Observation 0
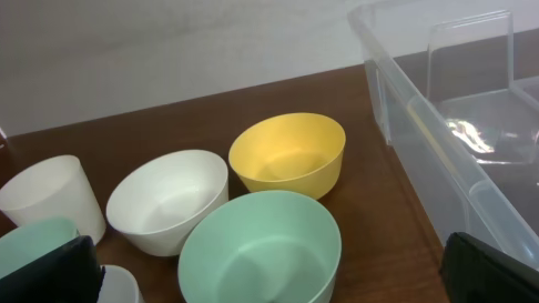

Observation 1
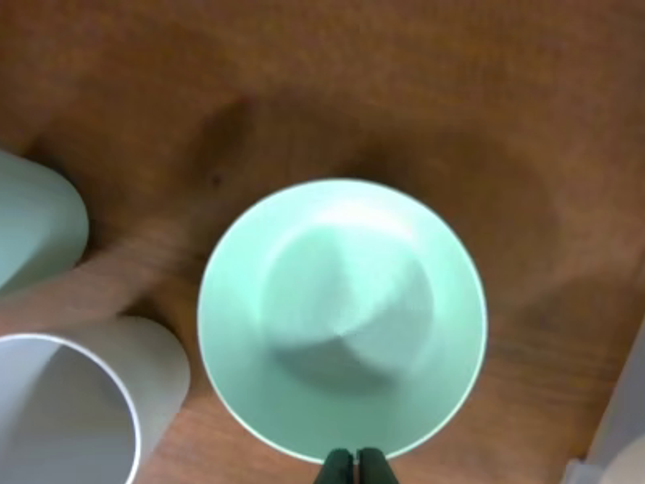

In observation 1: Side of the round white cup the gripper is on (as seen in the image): right
